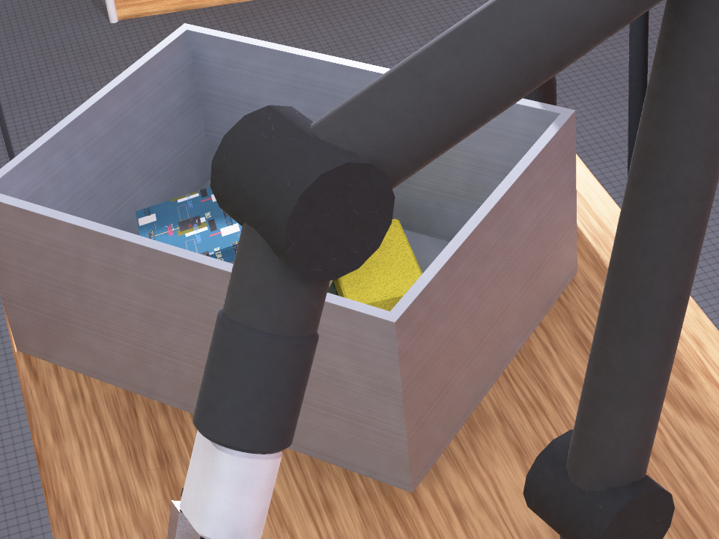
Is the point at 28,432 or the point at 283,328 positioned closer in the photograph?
the point at 283,328

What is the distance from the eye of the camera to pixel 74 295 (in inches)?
51.16

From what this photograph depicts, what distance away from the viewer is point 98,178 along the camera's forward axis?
1419mm

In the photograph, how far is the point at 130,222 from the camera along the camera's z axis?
1.478 meters

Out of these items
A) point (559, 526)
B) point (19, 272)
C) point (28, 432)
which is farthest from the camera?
point (28, 432)

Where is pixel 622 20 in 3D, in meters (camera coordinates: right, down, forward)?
(0.135, -0.128, 0.818)

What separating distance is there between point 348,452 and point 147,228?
0.290 metres

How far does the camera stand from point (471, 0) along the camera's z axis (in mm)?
3130

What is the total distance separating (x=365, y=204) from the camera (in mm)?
795

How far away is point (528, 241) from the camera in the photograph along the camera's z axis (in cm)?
128.9

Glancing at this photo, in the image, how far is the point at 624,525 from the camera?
99.9cm

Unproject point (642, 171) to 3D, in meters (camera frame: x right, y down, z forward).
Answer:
(0.161, -0.056, 0.903)

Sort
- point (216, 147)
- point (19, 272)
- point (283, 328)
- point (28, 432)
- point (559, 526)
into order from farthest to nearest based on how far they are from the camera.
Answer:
point (28, 432)
point (216, 147)
point (19, 272)
point (559, 526)
point (283, 328)

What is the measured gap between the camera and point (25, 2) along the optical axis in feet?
10.832

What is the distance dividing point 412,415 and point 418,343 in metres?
0.059

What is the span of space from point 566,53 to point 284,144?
0.500ft

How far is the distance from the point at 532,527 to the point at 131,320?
36.1 centimetres

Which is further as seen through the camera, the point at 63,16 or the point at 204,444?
the point at 63,16

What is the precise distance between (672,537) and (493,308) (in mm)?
230

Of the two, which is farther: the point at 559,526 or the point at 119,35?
the point at 119,35

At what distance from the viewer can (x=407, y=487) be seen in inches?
47.76

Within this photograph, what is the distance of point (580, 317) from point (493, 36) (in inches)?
23.39

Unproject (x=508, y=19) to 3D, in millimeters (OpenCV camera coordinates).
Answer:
(76, -127, 803)
